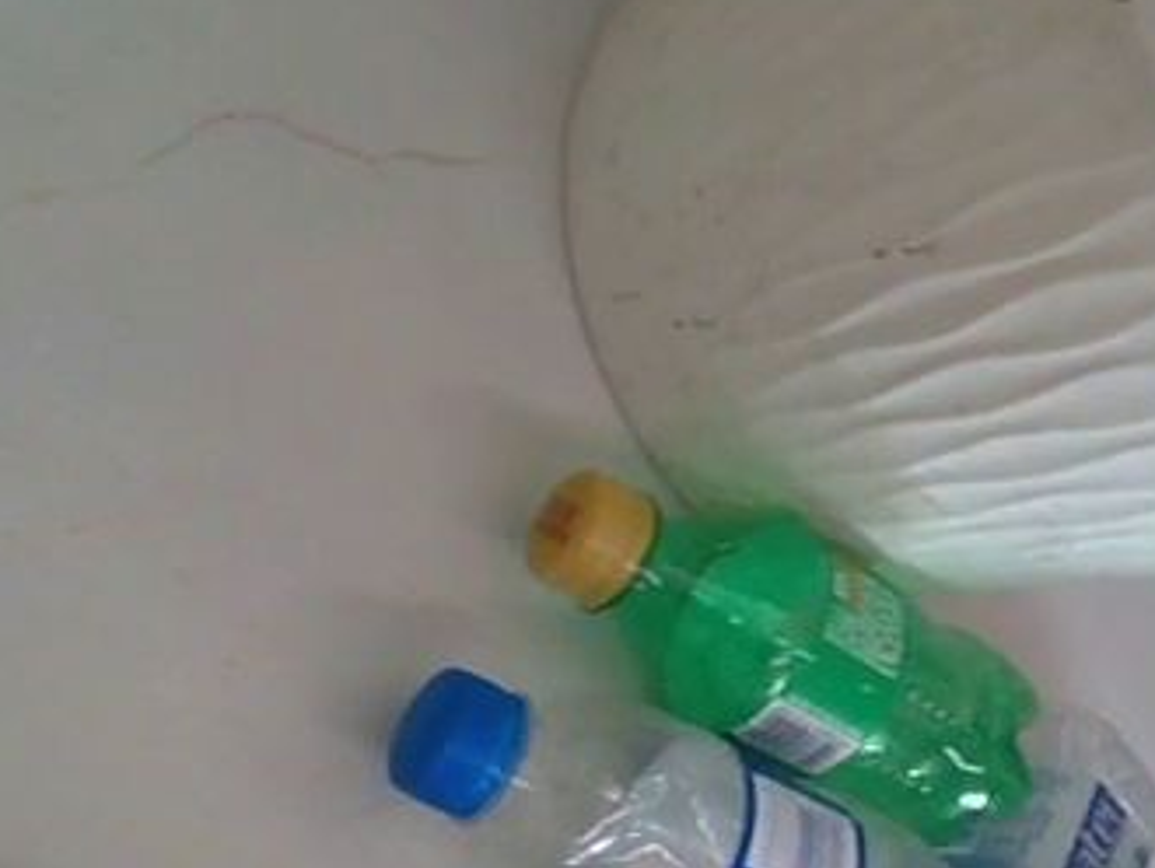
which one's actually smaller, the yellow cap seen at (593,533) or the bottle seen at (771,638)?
the yellow cap

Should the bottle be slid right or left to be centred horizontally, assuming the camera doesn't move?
left

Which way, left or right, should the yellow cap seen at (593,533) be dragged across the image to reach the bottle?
right

